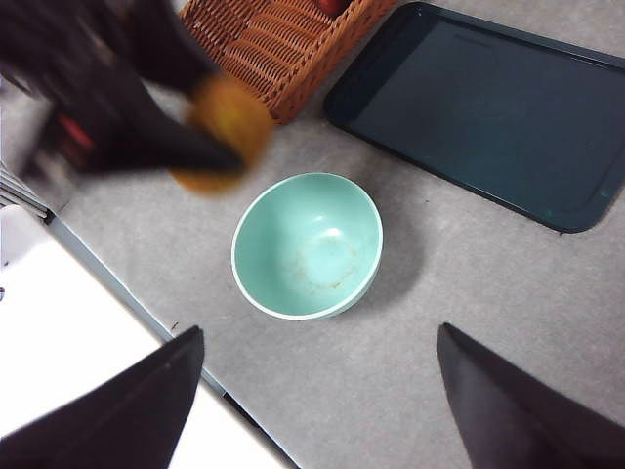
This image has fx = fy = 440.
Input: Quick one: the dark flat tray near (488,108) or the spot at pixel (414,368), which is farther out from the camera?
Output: the dark flat tray near (488,108)
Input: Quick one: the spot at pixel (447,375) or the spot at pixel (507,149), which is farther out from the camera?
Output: the spot at pixel (507,149)
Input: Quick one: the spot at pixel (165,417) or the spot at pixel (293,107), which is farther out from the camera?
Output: the spot at pixel (293,107)
